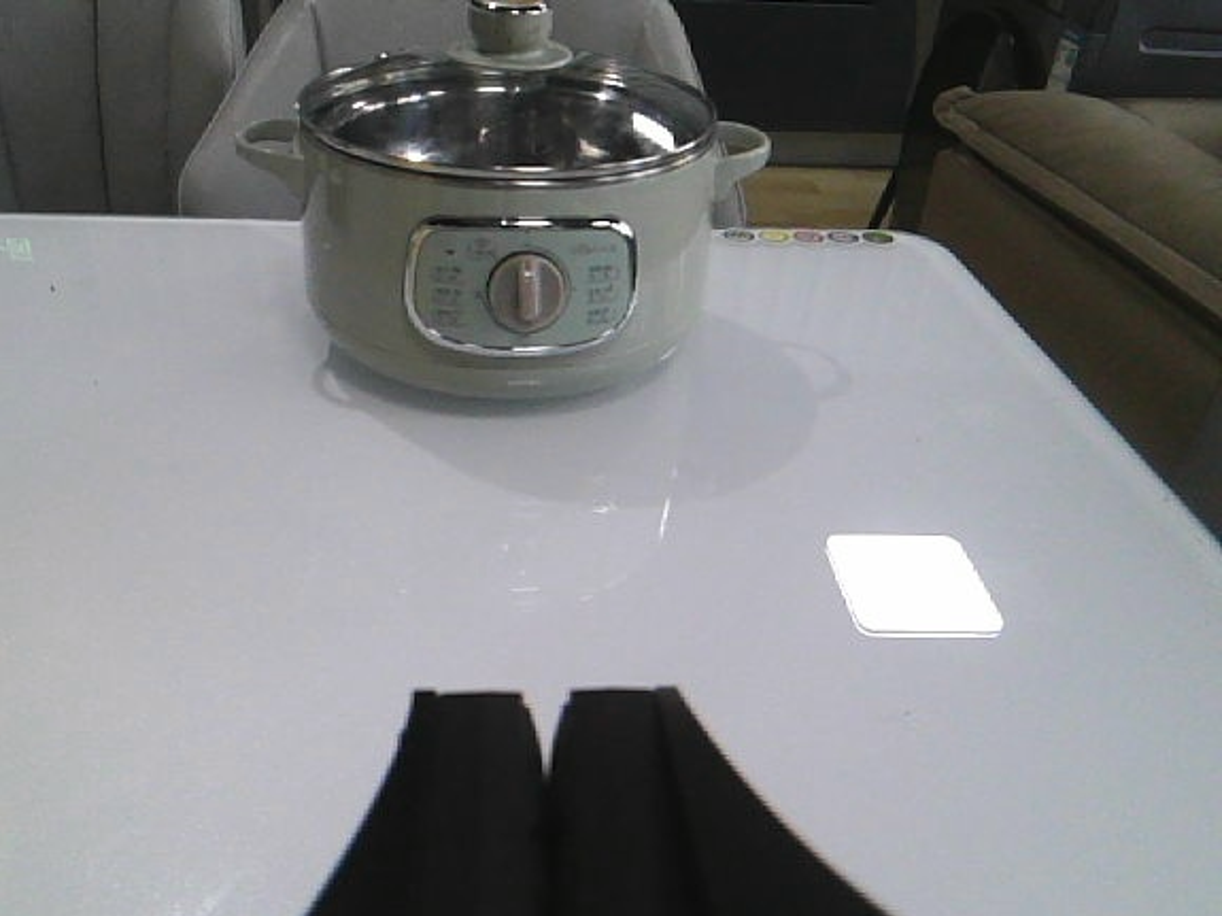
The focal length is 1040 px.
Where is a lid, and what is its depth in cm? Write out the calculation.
Position in the image: (506, 107)
Edges: (312, 80), (705, 99)
Span in pixels = √((705 - 312)² + (99 - 80)²) = 393 px
Real span ≈ 23.1 cm
Depth = focal length × real span / span in pixels = 1040 × 23.1 / 393 = 61.1 cm
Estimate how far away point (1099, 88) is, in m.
1.627
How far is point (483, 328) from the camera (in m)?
0.544
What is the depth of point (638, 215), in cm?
54.4
